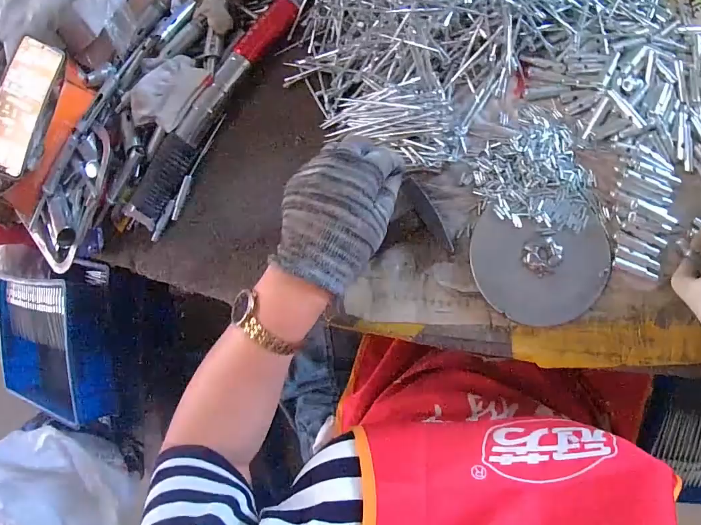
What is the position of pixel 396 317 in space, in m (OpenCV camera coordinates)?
(0.040, 0.049, 0.363)

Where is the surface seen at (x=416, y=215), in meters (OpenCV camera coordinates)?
(0.059, -0.042, 0.363)

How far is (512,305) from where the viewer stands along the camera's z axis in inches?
13.15

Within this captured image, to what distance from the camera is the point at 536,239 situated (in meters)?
0.33

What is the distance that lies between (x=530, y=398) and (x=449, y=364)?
0.314ft

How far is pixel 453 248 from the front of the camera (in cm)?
35.3

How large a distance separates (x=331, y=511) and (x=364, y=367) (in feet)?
0.83

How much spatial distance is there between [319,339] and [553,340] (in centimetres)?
27.8

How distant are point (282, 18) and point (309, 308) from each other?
0.33 m

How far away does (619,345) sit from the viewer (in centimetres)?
31.0

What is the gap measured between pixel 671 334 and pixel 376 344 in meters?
0.33

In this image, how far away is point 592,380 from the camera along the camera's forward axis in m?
0.41

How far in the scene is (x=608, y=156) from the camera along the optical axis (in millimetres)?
333

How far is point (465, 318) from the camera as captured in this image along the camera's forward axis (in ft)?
1.14

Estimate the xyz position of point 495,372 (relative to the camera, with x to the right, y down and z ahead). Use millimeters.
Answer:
(148, 119, 409)

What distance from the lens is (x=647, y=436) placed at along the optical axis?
1.519 ft

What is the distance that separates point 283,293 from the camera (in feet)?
0.99
